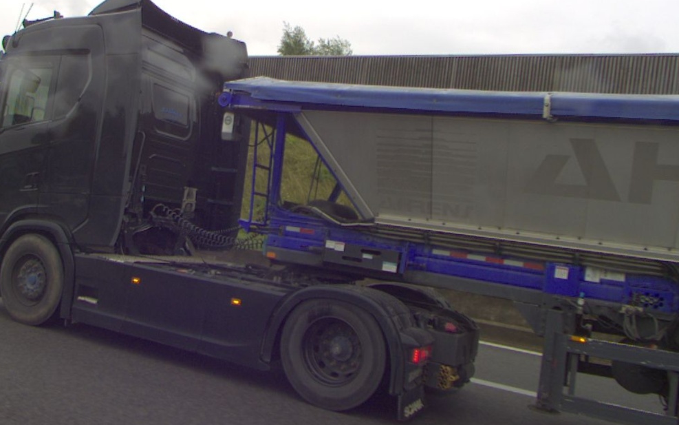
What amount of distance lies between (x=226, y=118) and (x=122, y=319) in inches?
88.7

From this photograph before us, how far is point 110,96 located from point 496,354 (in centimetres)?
462

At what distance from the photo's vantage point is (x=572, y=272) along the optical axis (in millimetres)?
5947

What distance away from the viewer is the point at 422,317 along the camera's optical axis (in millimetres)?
5770

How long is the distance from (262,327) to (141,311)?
1.45m

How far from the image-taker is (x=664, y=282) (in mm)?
5653

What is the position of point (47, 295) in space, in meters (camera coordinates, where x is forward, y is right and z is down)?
(7.32, -3.33, 0.91)

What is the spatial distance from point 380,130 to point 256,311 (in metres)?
1.92

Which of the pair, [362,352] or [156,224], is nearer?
[362,352]

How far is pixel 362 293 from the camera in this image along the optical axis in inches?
261

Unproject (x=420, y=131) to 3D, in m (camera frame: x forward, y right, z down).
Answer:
(6.05, 0.67, -0.66)

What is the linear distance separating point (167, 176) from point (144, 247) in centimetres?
74

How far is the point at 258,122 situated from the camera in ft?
28.7

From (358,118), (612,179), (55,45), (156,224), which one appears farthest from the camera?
(55,45)

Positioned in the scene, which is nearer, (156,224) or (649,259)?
(649,259)

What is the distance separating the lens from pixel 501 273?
6159mm

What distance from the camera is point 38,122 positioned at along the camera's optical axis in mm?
7297

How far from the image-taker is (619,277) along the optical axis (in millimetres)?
5837

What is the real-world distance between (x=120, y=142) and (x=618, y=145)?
4.57 meters

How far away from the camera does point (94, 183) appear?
7.16 m

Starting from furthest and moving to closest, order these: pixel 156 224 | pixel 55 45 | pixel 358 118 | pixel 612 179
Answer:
pixel 55 45, pixel 156 224, pixel 358 118, pixel 612 179

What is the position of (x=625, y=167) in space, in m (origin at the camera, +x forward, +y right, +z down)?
(5.60, 2.12, -0.33)

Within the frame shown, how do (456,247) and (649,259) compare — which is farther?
(456,247)
